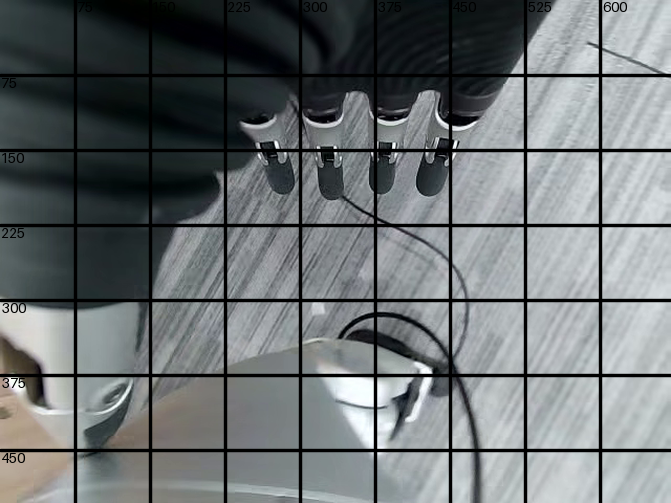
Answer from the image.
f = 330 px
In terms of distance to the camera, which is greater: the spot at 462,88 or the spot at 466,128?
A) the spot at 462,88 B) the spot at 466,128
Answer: B)
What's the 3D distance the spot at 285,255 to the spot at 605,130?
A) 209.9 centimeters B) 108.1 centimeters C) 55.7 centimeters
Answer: C)
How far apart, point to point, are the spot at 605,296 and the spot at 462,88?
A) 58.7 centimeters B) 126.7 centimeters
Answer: A)
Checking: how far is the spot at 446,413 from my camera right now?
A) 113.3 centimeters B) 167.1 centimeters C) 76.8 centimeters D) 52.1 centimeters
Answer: D)
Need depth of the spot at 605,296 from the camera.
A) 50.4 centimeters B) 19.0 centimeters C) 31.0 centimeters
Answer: A)
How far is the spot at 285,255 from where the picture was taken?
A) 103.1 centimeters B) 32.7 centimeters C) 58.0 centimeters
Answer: C)
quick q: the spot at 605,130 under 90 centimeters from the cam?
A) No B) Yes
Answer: B)
